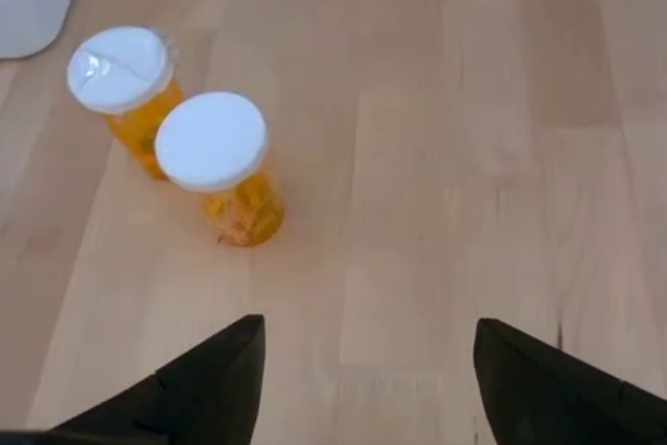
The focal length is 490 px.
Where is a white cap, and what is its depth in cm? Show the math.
Position in the image: (119, 65)
Edge pixels: (73, 92), (164, 46)
Apparent span = √((164 − 73)² + (92 − 46)²) = 102 px
Actual span ≈ 4.5 cm
Depth = focal length × actual span / apparent span = 490 × 4.5 / 102 = 21.6 cm
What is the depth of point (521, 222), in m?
0.24
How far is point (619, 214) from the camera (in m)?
0.24
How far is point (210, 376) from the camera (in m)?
0.08
